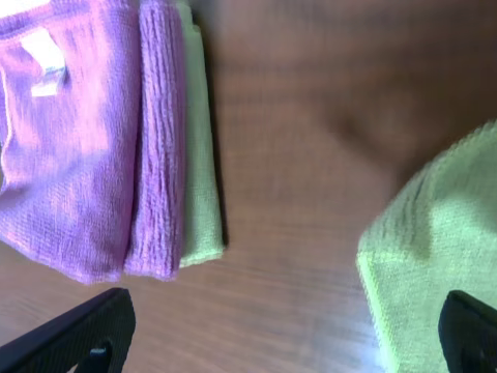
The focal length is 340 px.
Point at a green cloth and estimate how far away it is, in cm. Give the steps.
Position in the image: (203, 237)
Opposite edges: (198, 28), (202, 261)
Apparent size = √((202 - 198)² + (261 - 28)²) = 233 px
True size ≈ 14.2 cm
Depth = focal length × true size / apparent size = 340 × 14.2 / 233 = 20.7 cm
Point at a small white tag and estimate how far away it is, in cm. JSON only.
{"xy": [39, 46], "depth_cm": 20.8}
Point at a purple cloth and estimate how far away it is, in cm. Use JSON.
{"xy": [58, 213], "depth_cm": 18.1}
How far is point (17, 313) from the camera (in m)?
0.415
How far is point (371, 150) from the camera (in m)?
0.151
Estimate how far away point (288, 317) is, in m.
0.179
